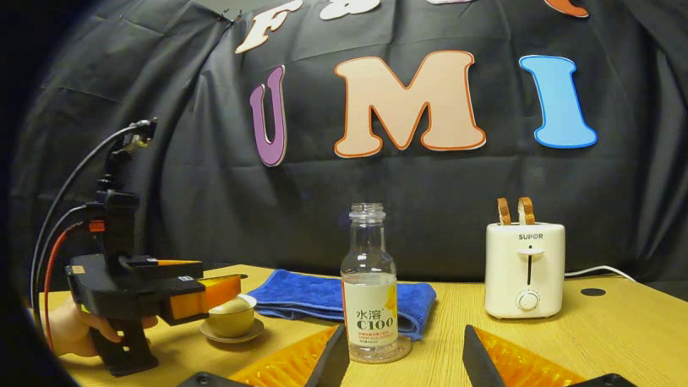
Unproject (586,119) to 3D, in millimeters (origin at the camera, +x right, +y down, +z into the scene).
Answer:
(542, -221, 417)

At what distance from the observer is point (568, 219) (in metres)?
0.438

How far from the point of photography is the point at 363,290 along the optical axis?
26.7 cm

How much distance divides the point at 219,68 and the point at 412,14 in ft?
2.799

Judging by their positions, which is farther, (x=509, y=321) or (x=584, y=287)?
(x=584, y=287)

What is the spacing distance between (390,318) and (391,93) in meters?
0.584

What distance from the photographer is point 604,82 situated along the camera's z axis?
386 millimetres

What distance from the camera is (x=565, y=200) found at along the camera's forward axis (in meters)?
0.443

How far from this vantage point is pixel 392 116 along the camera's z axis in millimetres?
631

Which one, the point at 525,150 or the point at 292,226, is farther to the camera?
the point at 292,226

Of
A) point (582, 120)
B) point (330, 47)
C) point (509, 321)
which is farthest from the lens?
point (330, 47)

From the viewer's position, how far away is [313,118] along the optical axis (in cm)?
74.4

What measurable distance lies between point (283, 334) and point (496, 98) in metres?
0.691

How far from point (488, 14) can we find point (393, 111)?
487 mm

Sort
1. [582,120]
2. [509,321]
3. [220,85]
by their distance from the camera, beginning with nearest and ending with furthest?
[509,321]
[582,120]
[220,85]

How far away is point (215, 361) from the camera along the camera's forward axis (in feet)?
0.784

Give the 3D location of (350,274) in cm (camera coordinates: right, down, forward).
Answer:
(0.4, 9.7, 27.8)

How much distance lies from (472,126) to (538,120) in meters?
0.163

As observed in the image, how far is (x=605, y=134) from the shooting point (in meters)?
0.390

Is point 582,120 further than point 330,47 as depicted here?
No

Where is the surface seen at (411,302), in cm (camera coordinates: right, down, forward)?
(9.6, 18.9, 37.0)

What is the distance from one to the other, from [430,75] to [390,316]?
0.620 metres

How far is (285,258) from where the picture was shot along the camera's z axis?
0.793m
